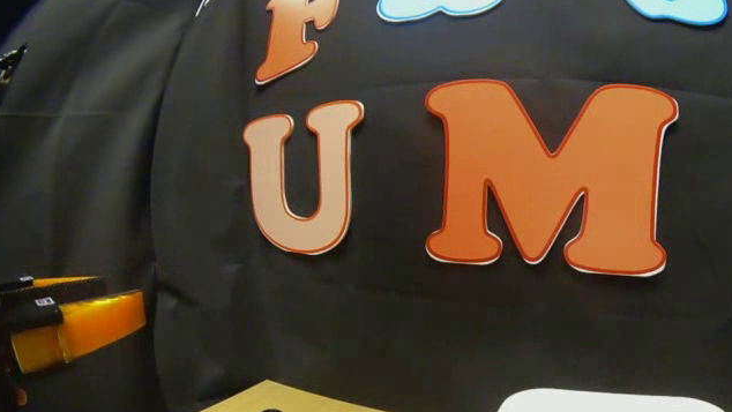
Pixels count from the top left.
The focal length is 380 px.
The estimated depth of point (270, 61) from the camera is 703mm.
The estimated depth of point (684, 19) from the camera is 322mm.
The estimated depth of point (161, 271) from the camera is 722mm.
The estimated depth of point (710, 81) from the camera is 314mm.
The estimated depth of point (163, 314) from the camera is 726mm.
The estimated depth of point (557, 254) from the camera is 449mm.
